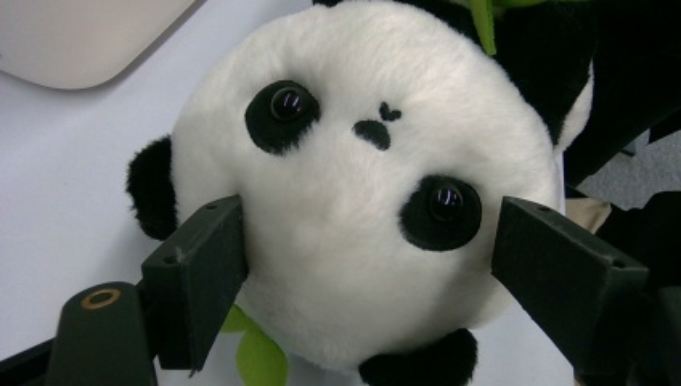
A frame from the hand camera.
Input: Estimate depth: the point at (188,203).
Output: 3.9 inches.
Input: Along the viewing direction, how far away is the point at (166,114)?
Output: 7.9 inches.
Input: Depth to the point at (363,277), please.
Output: 3.4 inches.
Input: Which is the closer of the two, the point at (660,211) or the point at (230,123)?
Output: The point at (230,123).
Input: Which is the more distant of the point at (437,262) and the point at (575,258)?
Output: The point at (437,262).
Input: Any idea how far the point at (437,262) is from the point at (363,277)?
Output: 0.8 inches.
